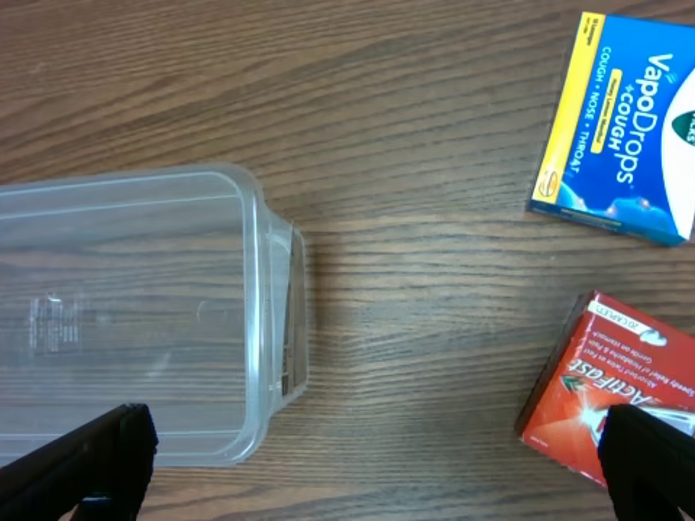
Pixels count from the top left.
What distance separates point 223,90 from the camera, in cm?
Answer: About 33.6 cm
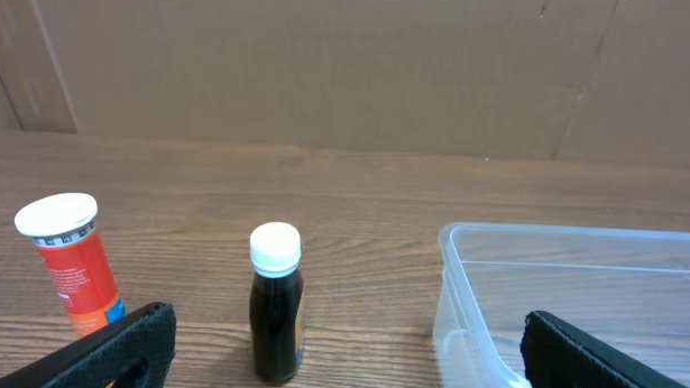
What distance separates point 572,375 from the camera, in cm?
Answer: About 7.5 cm
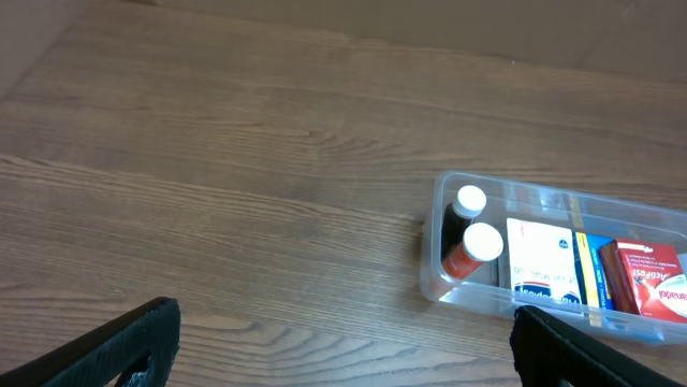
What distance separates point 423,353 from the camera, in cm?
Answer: About 38.6 cm
